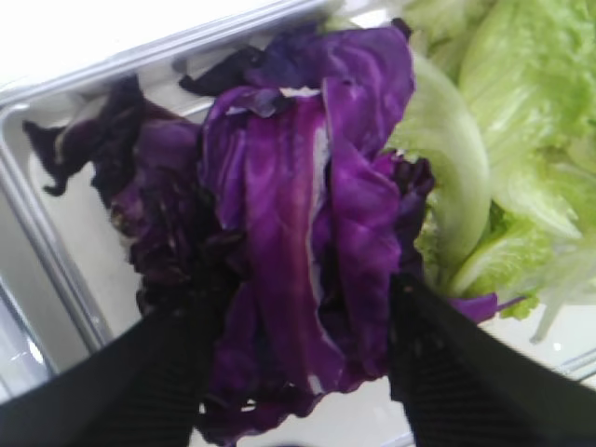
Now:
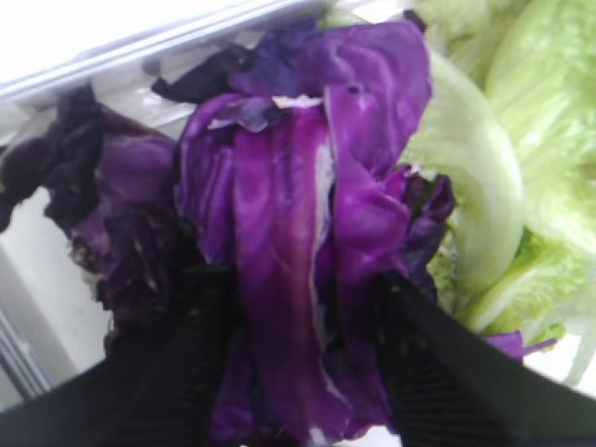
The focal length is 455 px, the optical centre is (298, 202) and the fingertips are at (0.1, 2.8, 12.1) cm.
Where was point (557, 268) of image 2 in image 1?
[523, 239]
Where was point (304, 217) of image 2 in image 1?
[302, 186]
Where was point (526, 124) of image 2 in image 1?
[493, 113]
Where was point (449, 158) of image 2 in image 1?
[428, 143]
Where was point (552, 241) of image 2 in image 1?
[520, 216]
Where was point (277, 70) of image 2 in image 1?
[285, 66]
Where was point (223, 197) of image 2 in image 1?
[237, 171]
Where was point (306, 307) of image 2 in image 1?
[304, 264]
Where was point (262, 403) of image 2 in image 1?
[267, 353]
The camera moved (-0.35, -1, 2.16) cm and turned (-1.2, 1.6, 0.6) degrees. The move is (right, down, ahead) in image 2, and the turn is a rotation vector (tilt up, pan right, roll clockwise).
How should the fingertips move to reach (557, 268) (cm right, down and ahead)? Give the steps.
Match in image 1: (523, 239)
Lens distortion: small
With the camera's turn undone = (523, 239) rotated by (1.2, -1.6, -0.6) degrees = (507, 227)
Parallax in x = 507 − 557 = -50 px
Pixels from centre = 507 − 298 = 209 px
Depth = (focal length × move right − pixels from centre × move ahead) ÷ parallax = (455 × (-0.35) − 209 × 2.16) ÷ (-50) = (-159.25 − 451.44) ÷ (-50) = -610.69 ÷ (-50) = 12.2 cm
Right of the camera = (x − centre x) × depth ÷ focal length = (557 − 298) × 12.2 ÷ 455 = 6.9 cm
Down from the camera = (y − centre y) × depth ÷ focal length = (268 − 202) × 12.2 ÷ 455 = 1.8 cm
Offset = (right, down, depth) − fingertips = (6.9, 1.8, 12.2) − (0.1, 2.8, 12.1) = (6.8, -1.0, 0.1) cm
Between the fingers? no
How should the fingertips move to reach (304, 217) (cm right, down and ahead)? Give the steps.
Match in image 1: (302, 186)
Lens distortion: small
With the camera's turn undone = (302, 186) rotated by (1.2, -1.6, -0.6) degrees = (289, 176)
Parallax in y = 176 − 217 = -41 px
Pixels from centre = 176 − 202 = -26 px
Depth = (focal length × move down − pixels from centre × move ahead) ÷ parallax = (455 × (-1) − (-26) × 2.16) ÷ (-41) = (-455 − (-56.16)) ÷ (-41) = -398.84 ÷ (-41) = 9.7 cm
Right of the camera = (x − centre x) × depth ÷ focal length = (304 − 298) × 9.7 ÷ 455 = 0.1 cm
Down from the camera = (y − centre y) × depth ÷ focal length = (217 − 202) × 9.7 ÷ 455 = 0.3 cm
Offset = (right, down, depth) − fingertips = (0.1, 0.3, 9.7) − (0.1, 2.8, 12.1) = (0.0, -2.5, -2.4) cm
Between the fingers? no
